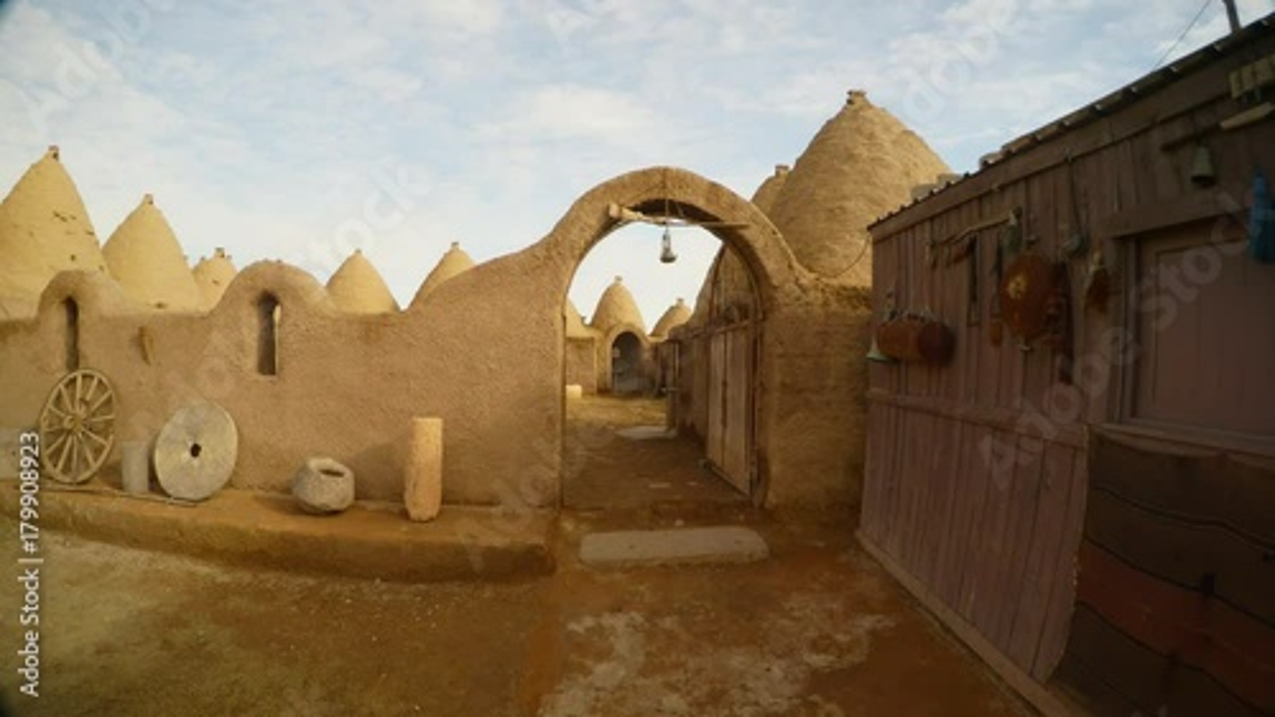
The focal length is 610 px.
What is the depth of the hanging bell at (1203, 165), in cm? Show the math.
Endpoints: (1202, 144), (1202, 187)
Actual span ≈ 20.3 cm
Span in pixels = 187 - 144 = 43 px
Distance from the camera = focal length · actual span / span in pixels = 610 · 20.3 / 43 = 288.0 cm
